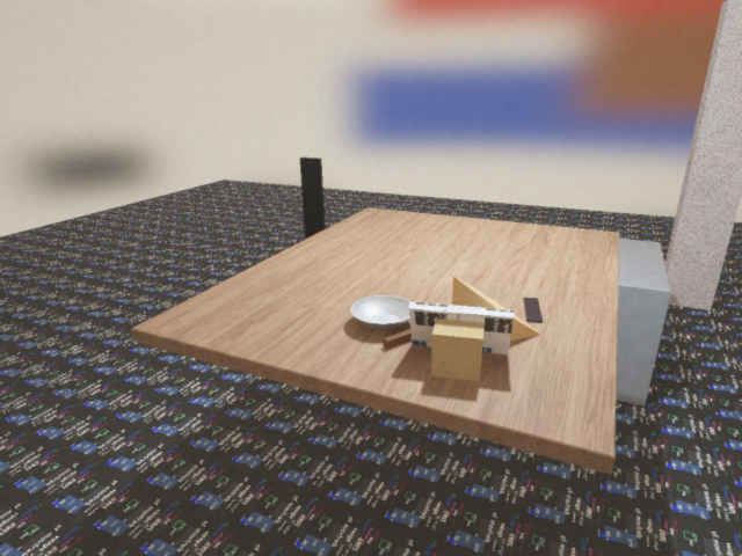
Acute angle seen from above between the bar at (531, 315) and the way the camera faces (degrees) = 13
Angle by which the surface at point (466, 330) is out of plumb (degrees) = 90
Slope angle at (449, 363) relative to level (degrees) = 90
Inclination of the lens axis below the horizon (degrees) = 22
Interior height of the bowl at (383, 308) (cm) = 3
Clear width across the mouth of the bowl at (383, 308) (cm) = 12
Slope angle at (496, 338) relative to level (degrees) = 63
